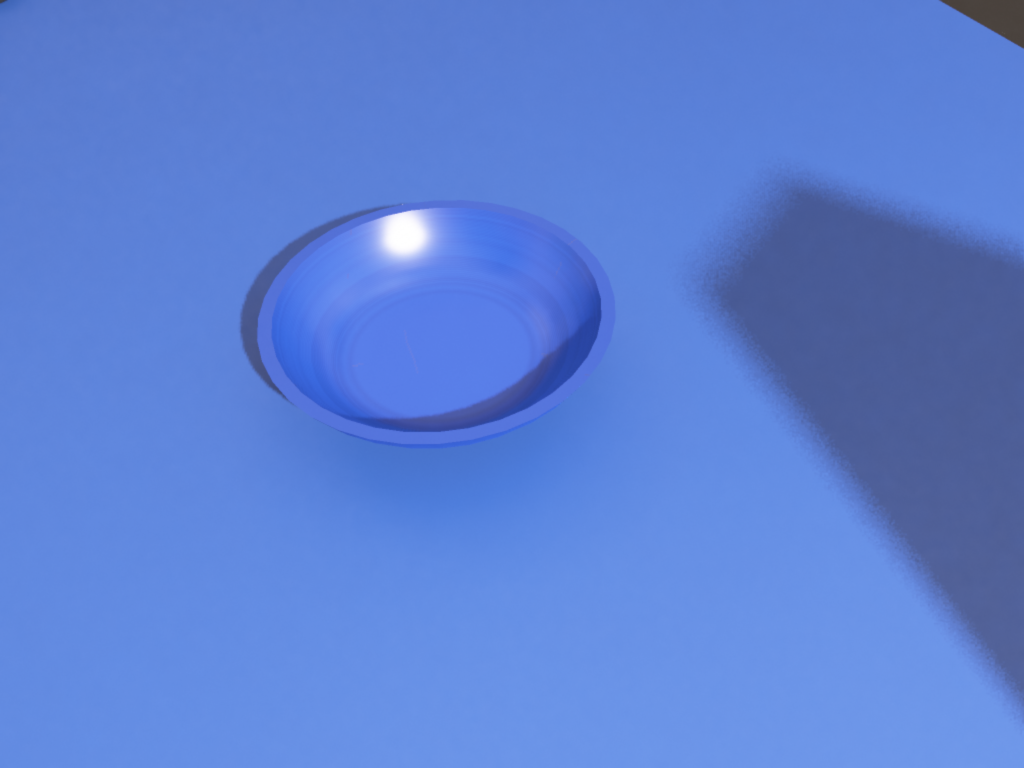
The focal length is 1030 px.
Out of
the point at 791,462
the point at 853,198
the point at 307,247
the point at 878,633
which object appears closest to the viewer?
the point at 878,633

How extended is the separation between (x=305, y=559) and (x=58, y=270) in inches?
4.60

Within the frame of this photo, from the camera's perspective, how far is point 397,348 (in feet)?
0.769

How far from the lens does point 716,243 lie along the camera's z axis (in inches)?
10.33

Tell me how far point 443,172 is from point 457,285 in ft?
0.175

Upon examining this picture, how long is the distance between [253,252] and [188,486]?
0.076 meters

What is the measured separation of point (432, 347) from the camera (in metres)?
0.234

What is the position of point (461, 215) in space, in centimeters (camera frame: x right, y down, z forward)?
(-1.2, -4.0, 24.8)

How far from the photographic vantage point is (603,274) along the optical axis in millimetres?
229

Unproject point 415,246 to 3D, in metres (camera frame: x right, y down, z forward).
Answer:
(-0.023, -0.033, 0.249)

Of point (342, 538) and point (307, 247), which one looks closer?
point (342, 538)

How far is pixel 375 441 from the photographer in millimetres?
200

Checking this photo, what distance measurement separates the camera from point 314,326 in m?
0.233

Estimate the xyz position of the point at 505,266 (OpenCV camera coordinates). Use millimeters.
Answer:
(-2, -28, 246)

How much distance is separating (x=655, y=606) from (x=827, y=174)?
5.74 inches

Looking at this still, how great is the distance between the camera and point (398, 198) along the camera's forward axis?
0.919 ft

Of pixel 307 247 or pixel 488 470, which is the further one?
pixel 307 247

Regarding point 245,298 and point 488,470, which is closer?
point 488,470

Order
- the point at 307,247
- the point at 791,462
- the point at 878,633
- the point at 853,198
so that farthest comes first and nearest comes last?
the point at 853,198
the point at 307,247
the point at 791,462
the point at 878,633

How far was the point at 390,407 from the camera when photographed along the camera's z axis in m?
0.222

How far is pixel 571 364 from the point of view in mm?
219

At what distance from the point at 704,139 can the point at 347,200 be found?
102mm
